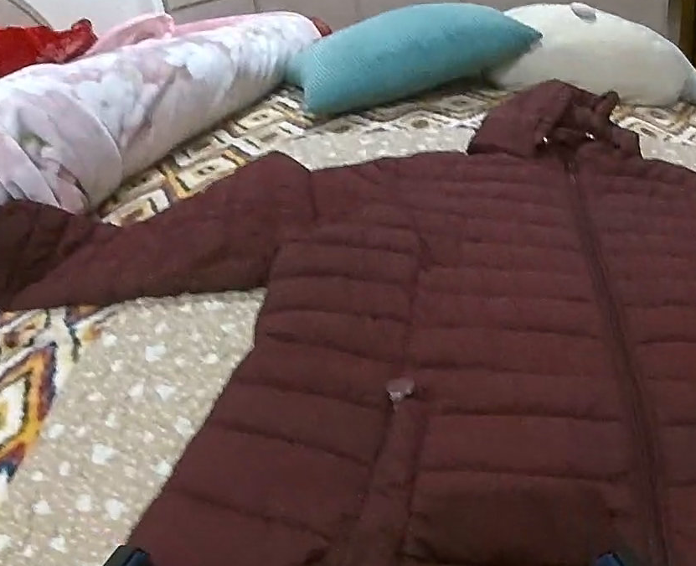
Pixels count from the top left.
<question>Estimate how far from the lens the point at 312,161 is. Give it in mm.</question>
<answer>668 millimetres</answer>
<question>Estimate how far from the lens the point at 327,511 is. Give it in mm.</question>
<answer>228 millimetres</answer>
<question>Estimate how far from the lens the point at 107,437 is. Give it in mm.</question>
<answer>315 millimetres</answer>
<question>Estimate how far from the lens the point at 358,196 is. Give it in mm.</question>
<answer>470 millimetres</answer>
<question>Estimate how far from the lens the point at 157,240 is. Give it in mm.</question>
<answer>491 millimetres</answer>
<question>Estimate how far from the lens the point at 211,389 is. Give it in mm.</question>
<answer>340 millimetres</answer>
